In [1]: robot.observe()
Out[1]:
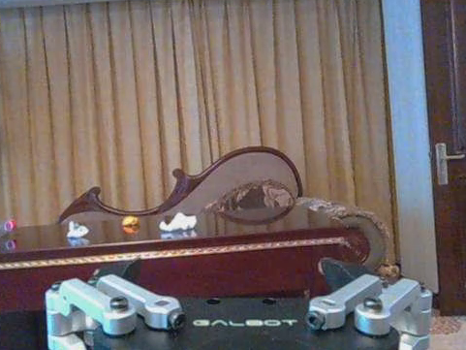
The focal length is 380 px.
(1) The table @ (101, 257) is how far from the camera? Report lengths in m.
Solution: 0.90
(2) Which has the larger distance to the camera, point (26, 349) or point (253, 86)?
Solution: point (253, 86)
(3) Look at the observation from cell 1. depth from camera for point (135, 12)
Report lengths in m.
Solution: 3.00
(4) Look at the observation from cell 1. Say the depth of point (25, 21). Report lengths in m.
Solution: 2.94
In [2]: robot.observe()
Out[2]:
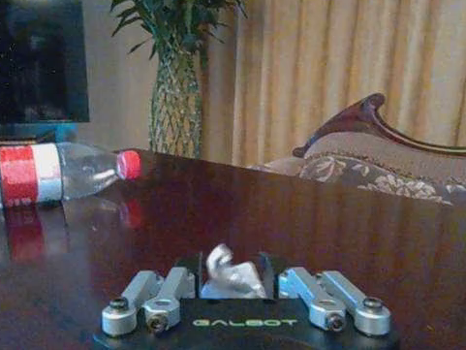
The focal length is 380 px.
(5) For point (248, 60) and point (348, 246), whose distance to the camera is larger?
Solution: point (248, 60)
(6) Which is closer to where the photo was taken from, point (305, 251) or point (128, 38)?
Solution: point (305, 251)
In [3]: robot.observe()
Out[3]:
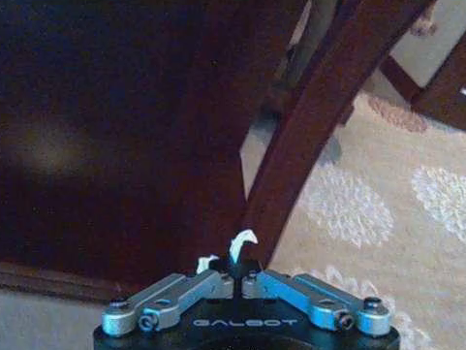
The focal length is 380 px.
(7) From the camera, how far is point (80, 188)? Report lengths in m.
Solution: 0.73
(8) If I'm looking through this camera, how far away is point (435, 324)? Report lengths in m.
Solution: 0.89
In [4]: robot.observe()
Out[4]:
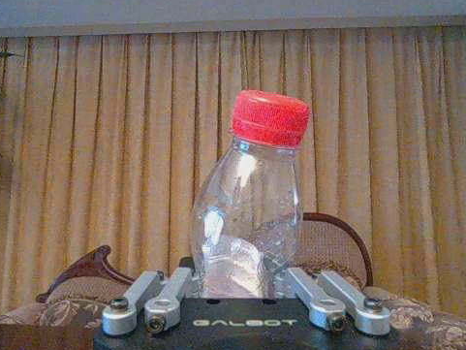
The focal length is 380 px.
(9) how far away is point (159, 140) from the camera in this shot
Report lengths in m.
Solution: 2.57
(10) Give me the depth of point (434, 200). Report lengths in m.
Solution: 2.49
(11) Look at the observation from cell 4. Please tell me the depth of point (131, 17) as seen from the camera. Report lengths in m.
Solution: 2.39
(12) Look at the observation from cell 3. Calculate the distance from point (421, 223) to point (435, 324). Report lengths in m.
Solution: 0.36
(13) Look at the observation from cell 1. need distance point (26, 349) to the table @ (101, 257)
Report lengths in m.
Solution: 0.66
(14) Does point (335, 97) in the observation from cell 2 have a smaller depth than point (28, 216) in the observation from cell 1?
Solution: yes
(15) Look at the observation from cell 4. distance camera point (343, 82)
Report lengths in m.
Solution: 2.62
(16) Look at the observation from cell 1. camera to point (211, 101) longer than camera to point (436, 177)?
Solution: yes
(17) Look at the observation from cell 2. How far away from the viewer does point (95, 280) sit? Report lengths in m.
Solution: 0.25
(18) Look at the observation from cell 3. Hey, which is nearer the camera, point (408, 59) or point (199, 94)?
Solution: point (199, 94)
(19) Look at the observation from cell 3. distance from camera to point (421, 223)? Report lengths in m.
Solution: 1.17
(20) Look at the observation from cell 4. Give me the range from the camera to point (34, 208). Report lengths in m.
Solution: 2.55
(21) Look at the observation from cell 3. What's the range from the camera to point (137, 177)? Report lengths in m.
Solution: 0.80
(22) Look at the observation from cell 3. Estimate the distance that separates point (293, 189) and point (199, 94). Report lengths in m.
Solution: 0.37
